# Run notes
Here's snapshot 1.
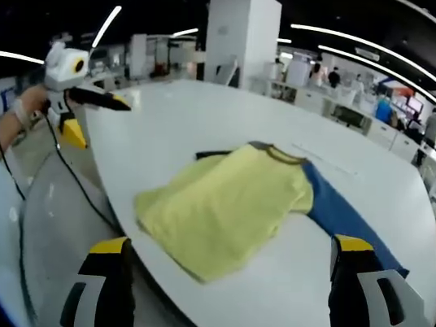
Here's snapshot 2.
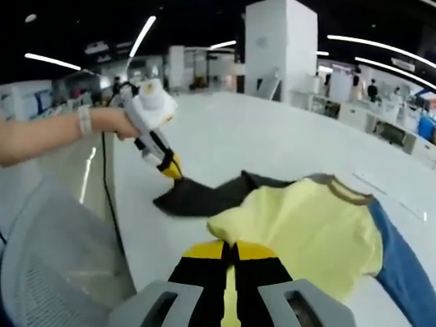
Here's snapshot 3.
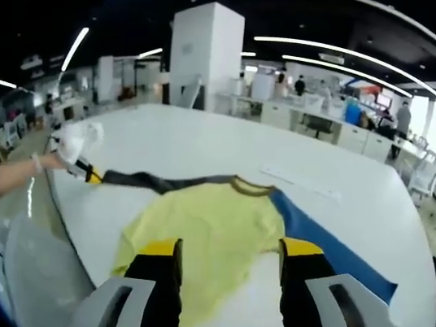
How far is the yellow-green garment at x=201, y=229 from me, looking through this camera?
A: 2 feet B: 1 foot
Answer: B
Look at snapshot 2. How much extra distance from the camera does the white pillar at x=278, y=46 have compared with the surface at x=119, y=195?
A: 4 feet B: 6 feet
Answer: B
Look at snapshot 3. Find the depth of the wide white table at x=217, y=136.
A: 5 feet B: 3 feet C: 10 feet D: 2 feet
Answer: B
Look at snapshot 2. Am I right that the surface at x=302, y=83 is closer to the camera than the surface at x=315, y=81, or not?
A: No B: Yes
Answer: A
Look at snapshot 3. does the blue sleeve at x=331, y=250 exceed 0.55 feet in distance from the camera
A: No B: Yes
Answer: B
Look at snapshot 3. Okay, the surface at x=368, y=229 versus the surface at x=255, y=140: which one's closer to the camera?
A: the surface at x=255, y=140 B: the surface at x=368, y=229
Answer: B
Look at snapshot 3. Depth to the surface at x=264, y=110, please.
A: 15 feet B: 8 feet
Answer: B
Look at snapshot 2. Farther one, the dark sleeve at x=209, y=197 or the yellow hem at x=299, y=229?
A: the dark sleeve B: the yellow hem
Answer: A
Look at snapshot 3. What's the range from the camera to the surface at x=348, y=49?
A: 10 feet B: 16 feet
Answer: A
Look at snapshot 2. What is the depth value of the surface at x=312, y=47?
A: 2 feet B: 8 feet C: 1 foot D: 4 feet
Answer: B
